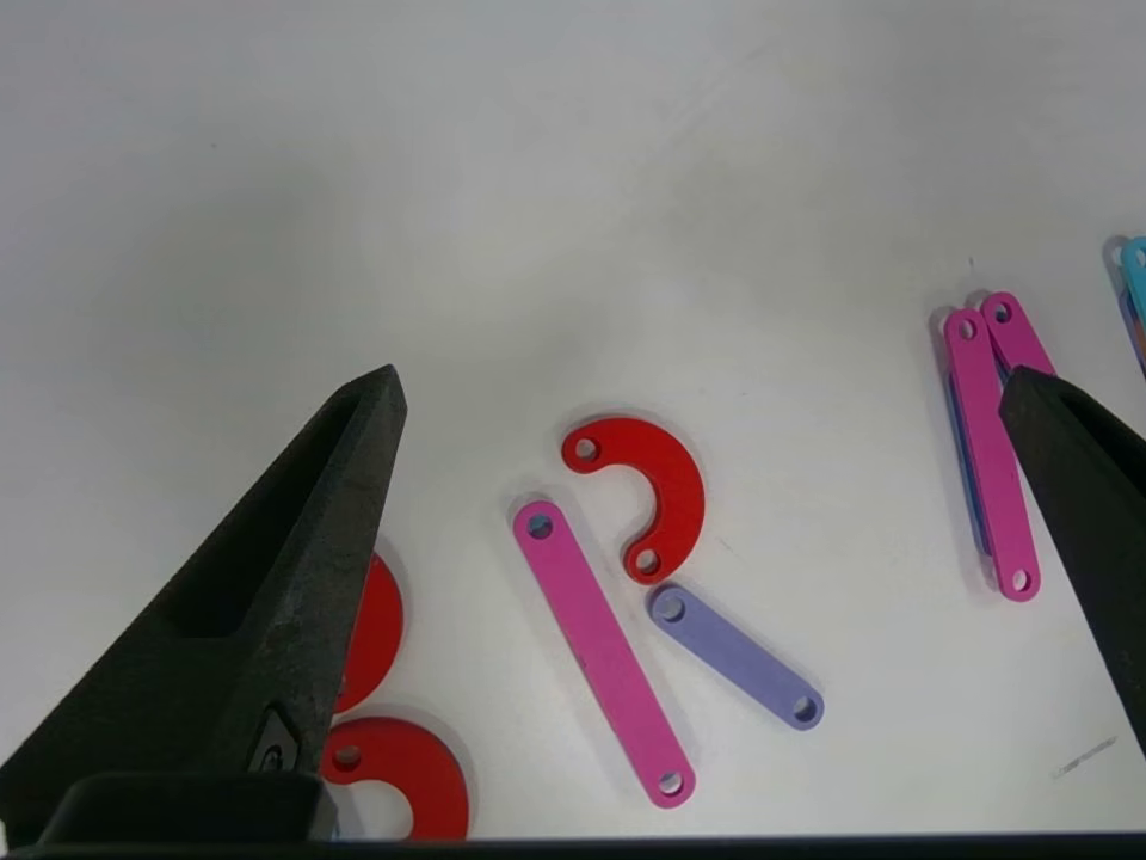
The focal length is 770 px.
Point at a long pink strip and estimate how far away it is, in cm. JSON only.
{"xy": [972, 362], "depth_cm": 33.5}
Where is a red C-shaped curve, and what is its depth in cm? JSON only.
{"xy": [622, 440], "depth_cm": 30.7}
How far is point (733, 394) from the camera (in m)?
0.322
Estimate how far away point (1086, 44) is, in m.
0.369
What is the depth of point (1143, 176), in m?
0.372
